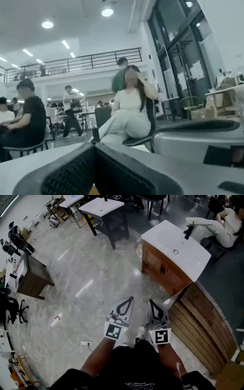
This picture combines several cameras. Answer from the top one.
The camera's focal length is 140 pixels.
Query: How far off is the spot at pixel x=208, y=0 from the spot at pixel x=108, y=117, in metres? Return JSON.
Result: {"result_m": 2.940}
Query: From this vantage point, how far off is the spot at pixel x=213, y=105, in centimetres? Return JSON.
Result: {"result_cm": 243.2}
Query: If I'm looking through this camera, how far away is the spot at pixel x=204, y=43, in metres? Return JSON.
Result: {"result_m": 3.216}
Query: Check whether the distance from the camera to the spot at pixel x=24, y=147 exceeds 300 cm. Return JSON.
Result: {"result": false}
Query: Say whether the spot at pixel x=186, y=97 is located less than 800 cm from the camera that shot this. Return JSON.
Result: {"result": true}
